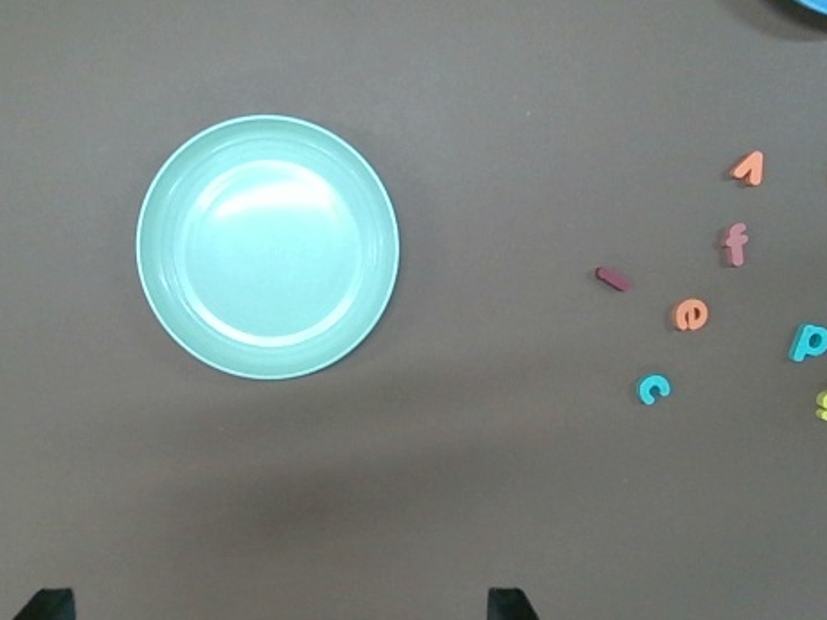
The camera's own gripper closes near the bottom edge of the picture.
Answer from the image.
in the cam frame, jaws up or down toward the plate located at 268,225
up
Is the plate located at 268,225 on the gripper's right or left side?
left
How far forward along the tool axis does the plate located at 268,225 sit relative to the gripper's fingertips? No need to be exact. Say it as you would aloud.
fifteen inches
